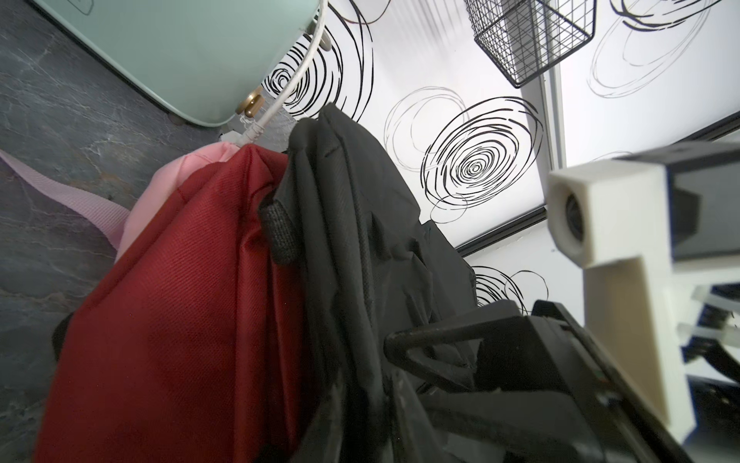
Would a gripper entering from the left border of the photo reach the red fabric at (x=178, y=377) sooner than one entering from the right border?
Yes
To move the red fabric at (x=178, y=377) away from the middle of the image, do I slide it left or right?
Left
To slide the pink strap at (x=101, y=211) to the horizontal centre of the photo, which way should it move, right or left?
Right
